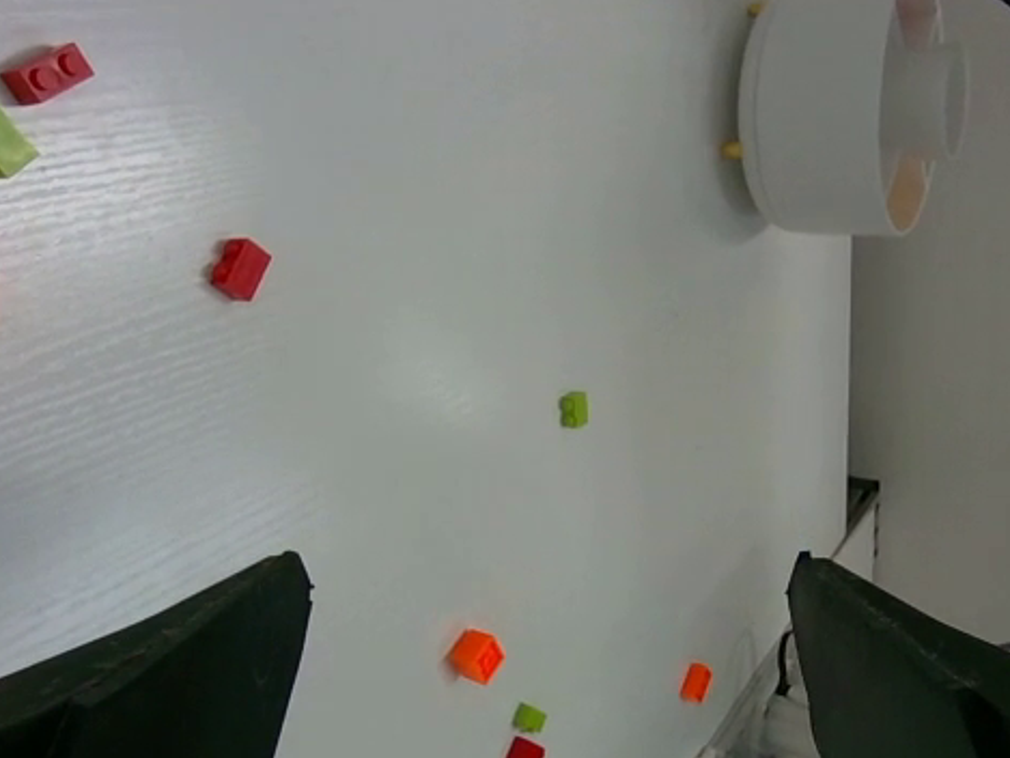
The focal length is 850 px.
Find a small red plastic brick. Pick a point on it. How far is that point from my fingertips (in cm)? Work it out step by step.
Where the fingertips would meet: at (544, 575), depth ~ 14.9 cm
Small red plastic brick: at (61, 69), depth ~ 19.7 cm
Forward = object depth - fingertip depth = 19.7 - 14.9 = 4.8 cm
Right of the fingertips ~ -11.6 cm
Down from the fingertips ~ -11.3 cm
Total distance = sqrt(forward**2 + right**2 + down**2) = sqrt(4.8**2 + (-11.6)**2 + (-11.3)**2) = 16.9 cm
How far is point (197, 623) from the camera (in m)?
0.109
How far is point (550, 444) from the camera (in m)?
0.399
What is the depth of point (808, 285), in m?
0.665
